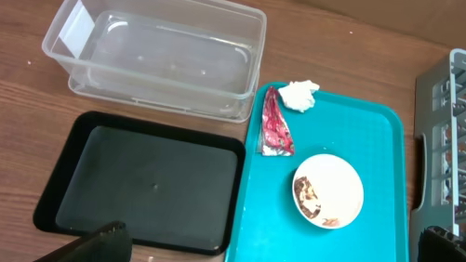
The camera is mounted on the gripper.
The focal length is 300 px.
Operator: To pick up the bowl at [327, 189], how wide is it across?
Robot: 120 millimetres.
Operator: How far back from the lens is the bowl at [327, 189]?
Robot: 517 millimetres.
